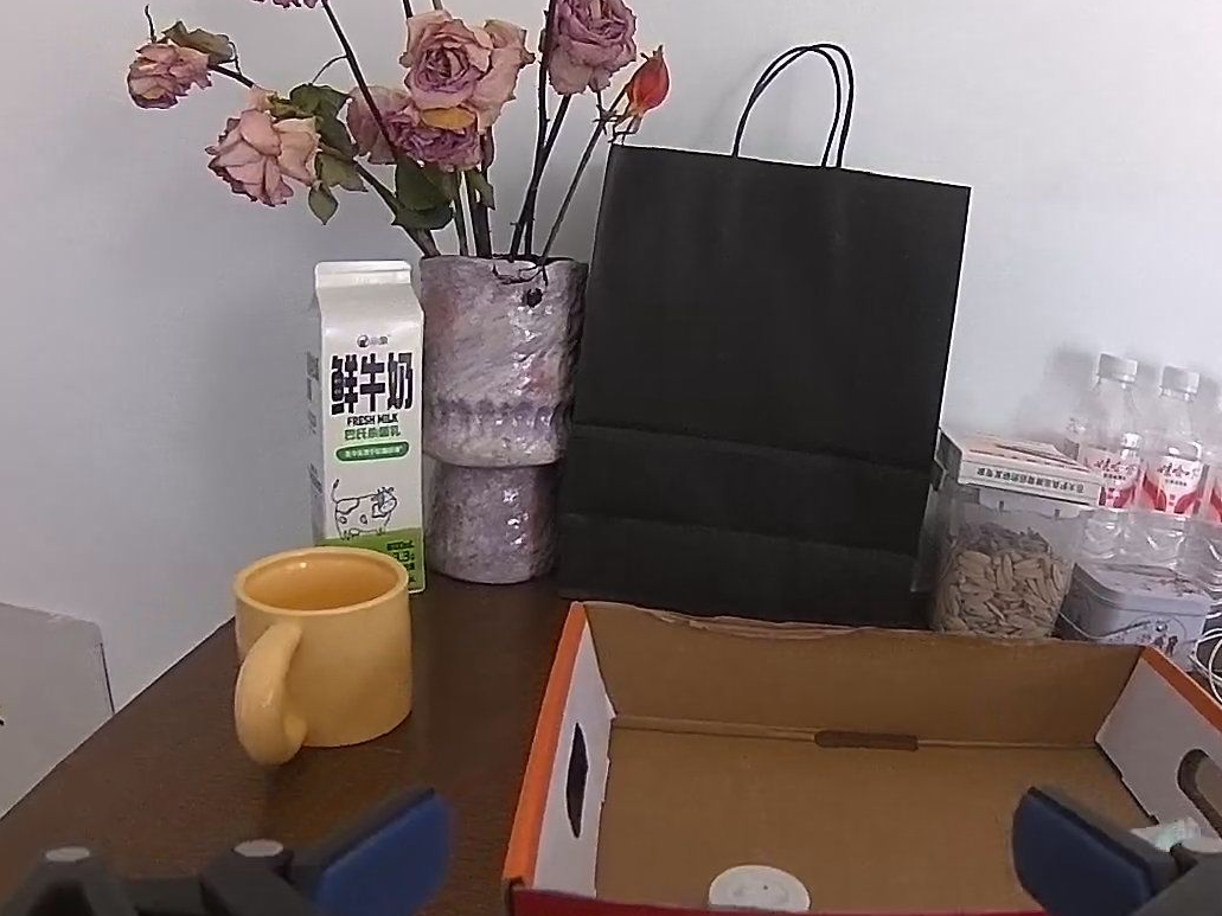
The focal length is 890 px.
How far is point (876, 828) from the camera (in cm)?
40.9
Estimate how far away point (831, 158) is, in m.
0.619
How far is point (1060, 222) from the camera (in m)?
0.651
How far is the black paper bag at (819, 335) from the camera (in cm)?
60.9
